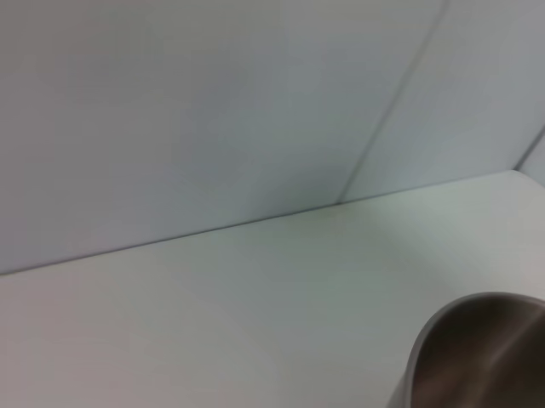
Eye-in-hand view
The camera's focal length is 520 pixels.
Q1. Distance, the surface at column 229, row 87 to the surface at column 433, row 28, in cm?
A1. 18.8 centimeters or so.

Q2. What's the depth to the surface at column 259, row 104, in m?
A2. 0.354 meters, roughly.

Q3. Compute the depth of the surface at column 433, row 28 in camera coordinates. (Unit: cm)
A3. About 41.3 centimeters from the camera.

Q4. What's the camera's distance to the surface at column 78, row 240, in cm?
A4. 34.1 centimeters or so.

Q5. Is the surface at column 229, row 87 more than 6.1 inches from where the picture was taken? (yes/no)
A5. Yes

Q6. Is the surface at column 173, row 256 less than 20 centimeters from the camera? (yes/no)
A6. No

